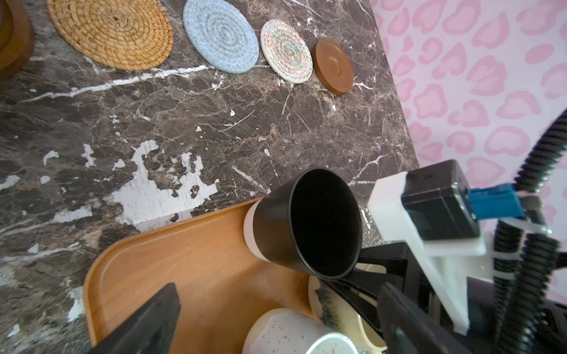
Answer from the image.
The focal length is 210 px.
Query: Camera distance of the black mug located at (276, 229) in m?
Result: 0.178
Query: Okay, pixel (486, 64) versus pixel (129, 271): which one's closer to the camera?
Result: pixel (129, 271)
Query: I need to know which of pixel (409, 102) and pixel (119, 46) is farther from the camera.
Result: pixel (409, 102)
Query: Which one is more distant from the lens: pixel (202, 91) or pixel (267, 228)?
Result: pixel (202, 91)
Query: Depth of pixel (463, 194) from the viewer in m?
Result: 0.106
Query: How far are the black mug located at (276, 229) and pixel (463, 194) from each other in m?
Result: 0.124
